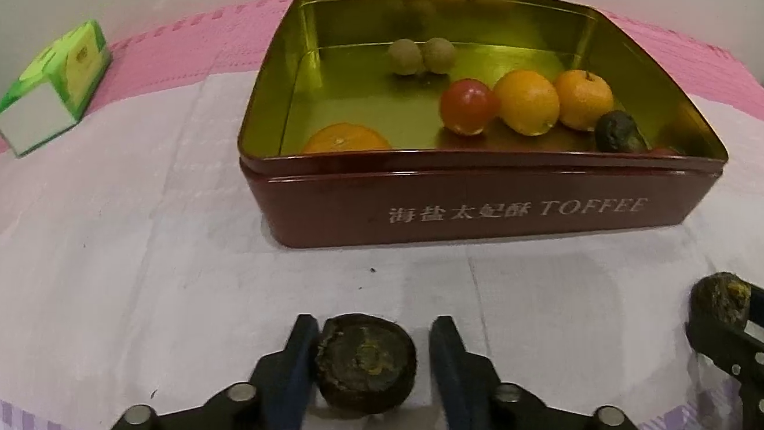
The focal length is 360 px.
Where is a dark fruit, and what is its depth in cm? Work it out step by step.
Pixel: (367, 371)
Edges: (315, 358), (415, 374)
Size in pixels = sqrt((415 - 315)^2 + (374 - 358)^2) = 101 px
Real size: about 3.0 cm
Depth = focal length * real size / size in pixels = 360 * 3.0 / 101 = 10.7 cm
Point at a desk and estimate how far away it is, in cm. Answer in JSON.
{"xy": [82, 246], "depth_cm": 15.2}
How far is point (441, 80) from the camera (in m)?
0.214
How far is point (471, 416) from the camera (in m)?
0.072
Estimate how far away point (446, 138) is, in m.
0.182
